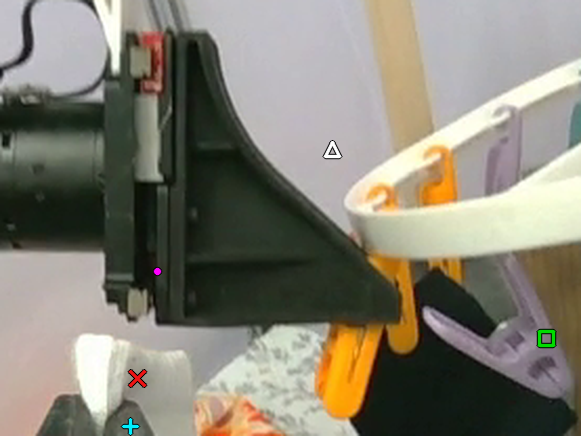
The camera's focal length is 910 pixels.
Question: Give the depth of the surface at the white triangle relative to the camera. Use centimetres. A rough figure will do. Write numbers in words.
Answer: Ninety-three centimetres.

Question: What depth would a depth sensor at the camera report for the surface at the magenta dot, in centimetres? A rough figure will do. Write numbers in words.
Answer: Thirty centimetres.

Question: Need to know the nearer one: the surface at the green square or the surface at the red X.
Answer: The surface at the red X.

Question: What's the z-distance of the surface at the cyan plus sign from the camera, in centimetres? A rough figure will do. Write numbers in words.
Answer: Twelve centimetres.

